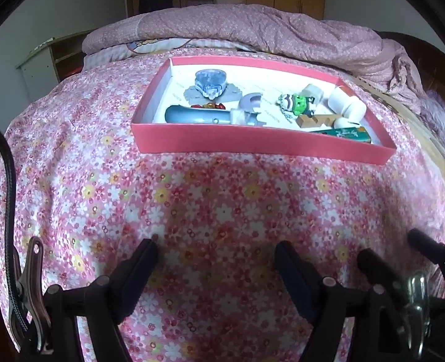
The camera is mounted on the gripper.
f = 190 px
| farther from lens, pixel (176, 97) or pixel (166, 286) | pixel (176, 97) |
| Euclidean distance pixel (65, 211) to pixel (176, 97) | 17 cm |
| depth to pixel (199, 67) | 24 cm |
